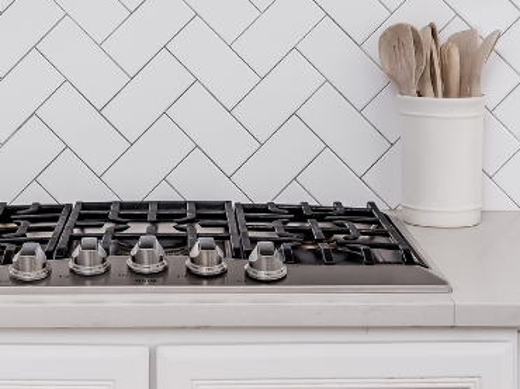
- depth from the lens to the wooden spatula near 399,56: 2.10 metres
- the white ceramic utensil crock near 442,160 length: 0.19 metres
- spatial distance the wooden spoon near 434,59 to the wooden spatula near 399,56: 0.06 metres
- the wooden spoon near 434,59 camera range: 2.08 metres
